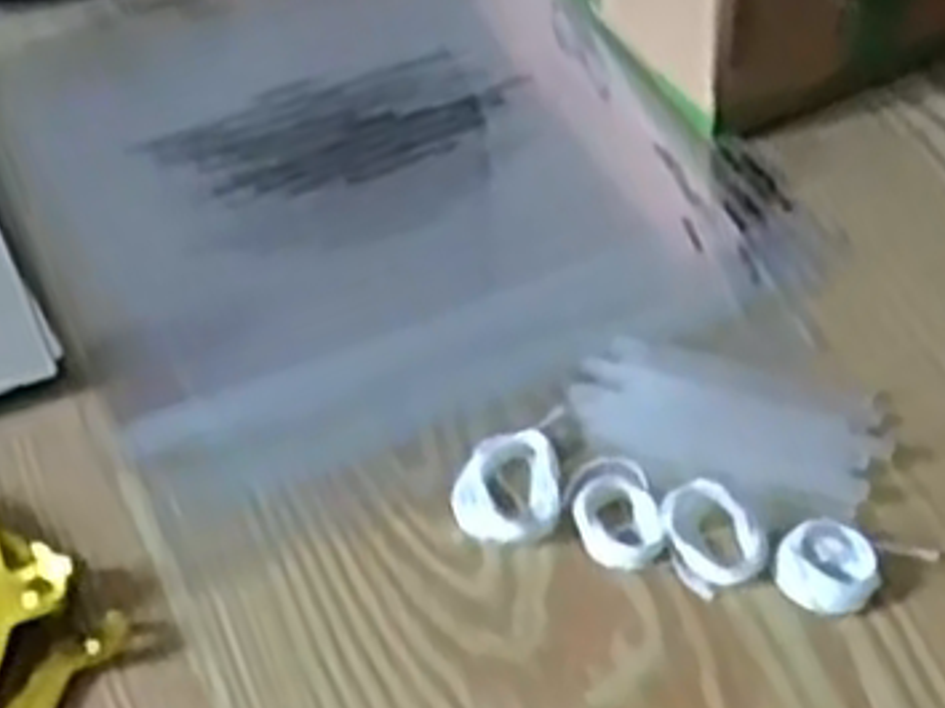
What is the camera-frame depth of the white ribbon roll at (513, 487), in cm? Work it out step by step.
Edges: (506, 433), (506, 547)
Physical size across the line of sight ≈ 3.2 cm
Apparent size = 547 − 433 = 114 px
Focal length ≈ 1720 px
Distance from the camera = focal length × physical size / apparent size = 1720 × 3.2 / 114 = 48.3 cm
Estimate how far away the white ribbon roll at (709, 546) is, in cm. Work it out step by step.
Edges: (687, 482), (737, 589)
Physical size across the line of sight ≈ 3.2 cm
Apparent size = √((737 − 687)² + (589 − 482)²) = 118 px
Distance from the camera = focal length × physical size / apparent size = 1720 × 3.2 / 118 = 46.6 cm
